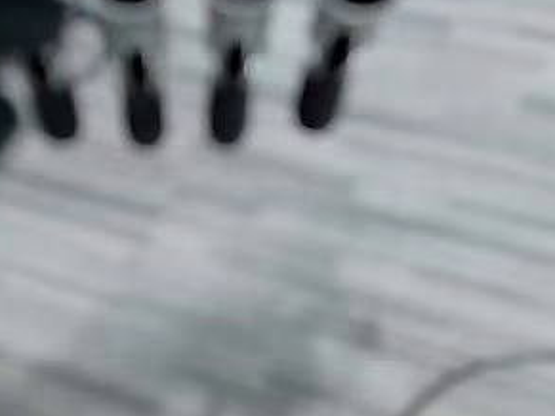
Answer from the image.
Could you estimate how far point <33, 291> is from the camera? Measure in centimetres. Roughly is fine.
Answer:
Depth: 69 centimetres.
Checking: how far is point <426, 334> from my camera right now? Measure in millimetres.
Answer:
It's 654 millimetres away.
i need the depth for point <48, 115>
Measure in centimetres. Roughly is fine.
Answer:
Somewhere near 20 centimetres.
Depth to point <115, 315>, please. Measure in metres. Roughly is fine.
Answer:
Maybe 0.67 metres.
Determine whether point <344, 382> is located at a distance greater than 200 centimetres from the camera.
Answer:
No
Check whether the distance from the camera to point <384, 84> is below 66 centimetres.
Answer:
No
